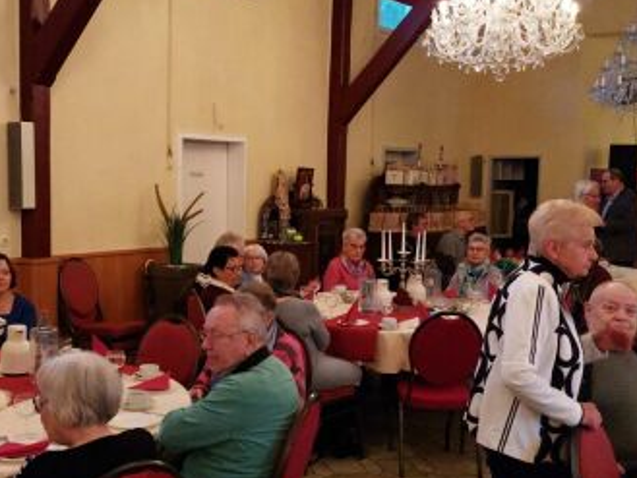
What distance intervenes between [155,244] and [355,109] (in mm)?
3136

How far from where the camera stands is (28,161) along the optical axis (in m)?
5.79

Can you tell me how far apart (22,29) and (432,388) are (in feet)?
12.4

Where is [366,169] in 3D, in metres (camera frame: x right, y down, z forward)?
(0.57, -0.84, 10.14)

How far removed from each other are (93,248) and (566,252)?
475cm

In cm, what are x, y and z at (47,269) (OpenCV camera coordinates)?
(-204, 23, 606)

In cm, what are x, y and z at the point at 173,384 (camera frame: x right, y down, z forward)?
(-61, 61, 343)

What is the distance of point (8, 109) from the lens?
5804 millimetres

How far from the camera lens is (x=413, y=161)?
1092cm

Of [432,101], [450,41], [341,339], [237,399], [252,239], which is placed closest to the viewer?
[237,399]

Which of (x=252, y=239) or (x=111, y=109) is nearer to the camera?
(x=111, y=109)

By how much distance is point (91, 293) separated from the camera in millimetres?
6350

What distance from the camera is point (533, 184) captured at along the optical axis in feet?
39.3

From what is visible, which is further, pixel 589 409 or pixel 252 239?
pixel 252 239

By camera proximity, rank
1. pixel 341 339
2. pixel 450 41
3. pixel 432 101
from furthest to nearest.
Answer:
pixel 432 101 → pixel 450 41 → pixel 341 339

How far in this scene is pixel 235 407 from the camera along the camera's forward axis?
2556 millimetres

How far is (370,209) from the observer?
1007cm

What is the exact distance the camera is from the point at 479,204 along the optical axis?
1199 centimetres

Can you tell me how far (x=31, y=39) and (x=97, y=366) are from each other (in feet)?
13.8

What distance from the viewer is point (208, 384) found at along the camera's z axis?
351 centimetres

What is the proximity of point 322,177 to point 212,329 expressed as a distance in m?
6.65

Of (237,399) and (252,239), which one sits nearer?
(237,399)

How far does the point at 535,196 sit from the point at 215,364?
9780 mm
